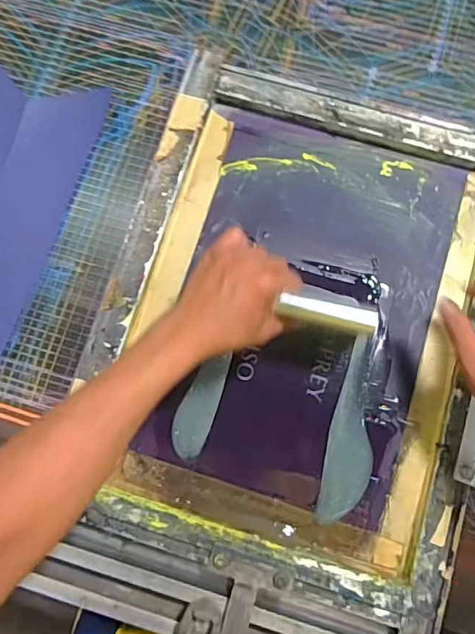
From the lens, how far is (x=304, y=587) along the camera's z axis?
51.8 cm

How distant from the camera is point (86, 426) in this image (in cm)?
38.4

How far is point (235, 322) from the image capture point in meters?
0.42

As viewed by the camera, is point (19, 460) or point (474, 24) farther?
point (474, 24)

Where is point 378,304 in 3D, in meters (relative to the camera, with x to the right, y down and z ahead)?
(0.161, -0.014, 0.559)

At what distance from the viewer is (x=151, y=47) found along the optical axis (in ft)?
2.07

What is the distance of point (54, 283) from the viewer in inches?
23.88

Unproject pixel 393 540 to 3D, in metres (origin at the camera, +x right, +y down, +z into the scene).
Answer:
(0.165, 0.232, 0.532)

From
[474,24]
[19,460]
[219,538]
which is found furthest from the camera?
[474,24]

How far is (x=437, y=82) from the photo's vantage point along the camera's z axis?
58.0 centimetres

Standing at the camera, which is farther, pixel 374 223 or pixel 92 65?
pixel 92 65

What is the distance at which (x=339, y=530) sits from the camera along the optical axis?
543 mm

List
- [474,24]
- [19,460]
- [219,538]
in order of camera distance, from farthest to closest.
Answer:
[474,24] > [219,538] > [19,460]

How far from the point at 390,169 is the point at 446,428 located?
0.30 metres

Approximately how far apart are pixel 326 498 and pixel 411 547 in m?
0.10

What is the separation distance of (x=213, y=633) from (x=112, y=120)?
57.0 cm

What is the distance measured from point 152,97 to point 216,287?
33.0cm

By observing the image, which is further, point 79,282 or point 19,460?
point 79,282

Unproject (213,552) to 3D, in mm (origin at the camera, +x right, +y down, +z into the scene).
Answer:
(-21, 233, 527)

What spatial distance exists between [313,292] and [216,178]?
7.13 inches

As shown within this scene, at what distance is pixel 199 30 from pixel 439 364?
506 millimetres

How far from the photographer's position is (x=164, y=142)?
0.58 m

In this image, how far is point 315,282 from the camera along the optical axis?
57.1 cm
